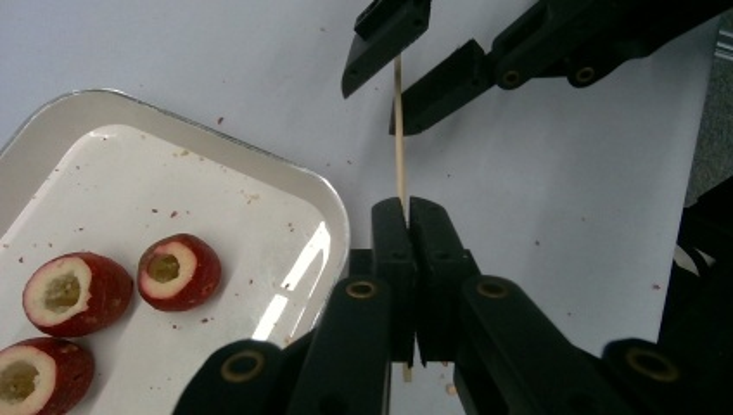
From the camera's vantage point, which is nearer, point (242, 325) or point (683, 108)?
point (242, 325)

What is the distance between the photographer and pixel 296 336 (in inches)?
5.74

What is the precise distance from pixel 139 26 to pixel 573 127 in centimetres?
22.5

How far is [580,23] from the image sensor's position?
0.353 ft

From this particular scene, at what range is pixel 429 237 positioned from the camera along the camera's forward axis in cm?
8.4

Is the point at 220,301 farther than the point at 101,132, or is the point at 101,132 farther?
the point at 101,132

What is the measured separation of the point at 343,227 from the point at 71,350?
10.7cm

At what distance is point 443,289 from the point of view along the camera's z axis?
2.93 inches

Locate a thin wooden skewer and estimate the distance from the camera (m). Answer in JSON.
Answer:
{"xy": [398, 130], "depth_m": 0.143}

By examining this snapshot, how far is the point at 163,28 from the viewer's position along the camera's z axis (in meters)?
0.20

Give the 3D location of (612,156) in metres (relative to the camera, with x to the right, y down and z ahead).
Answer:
(0.111, -0.023, 0.169)

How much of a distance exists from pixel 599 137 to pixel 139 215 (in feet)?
0.69

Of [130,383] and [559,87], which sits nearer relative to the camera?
[130,383]

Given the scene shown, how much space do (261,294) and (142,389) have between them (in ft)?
0.18

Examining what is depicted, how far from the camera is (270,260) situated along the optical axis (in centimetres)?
15.5

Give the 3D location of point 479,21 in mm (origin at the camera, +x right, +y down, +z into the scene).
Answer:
(58, -96, 193)

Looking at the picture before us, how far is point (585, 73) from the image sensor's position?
4.90 inches

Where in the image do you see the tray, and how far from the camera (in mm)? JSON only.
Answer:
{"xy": [334, 215], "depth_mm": 152}

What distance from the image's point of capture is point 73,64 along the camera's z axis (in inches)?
7.46
